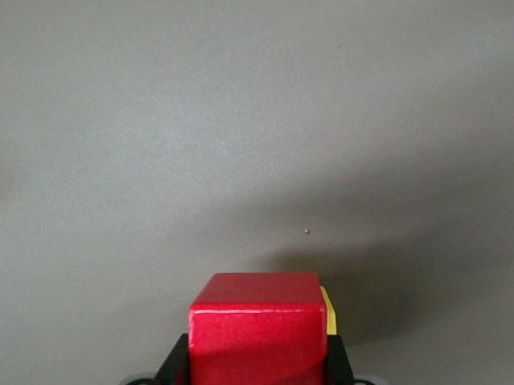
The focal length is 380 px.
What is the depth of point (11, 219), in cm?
25.4
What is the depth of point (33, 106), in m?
0.244
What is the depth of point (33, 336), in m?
0.266
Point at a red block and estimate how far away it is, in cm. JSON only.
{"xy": [257, 324], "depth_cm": 13.5}
